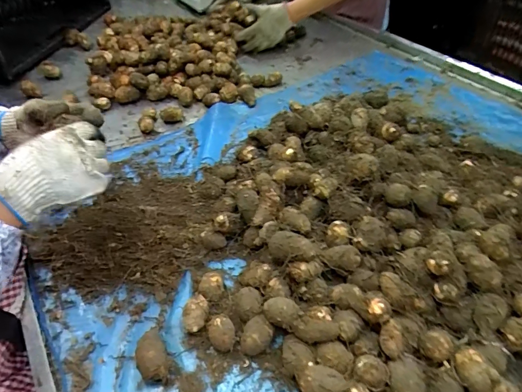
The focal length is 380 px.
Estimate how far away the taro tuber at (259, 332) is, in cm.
48.6
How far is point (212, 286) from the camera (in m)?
0.528
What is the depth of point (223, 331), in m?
0.477
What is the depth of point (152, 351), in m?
0.465
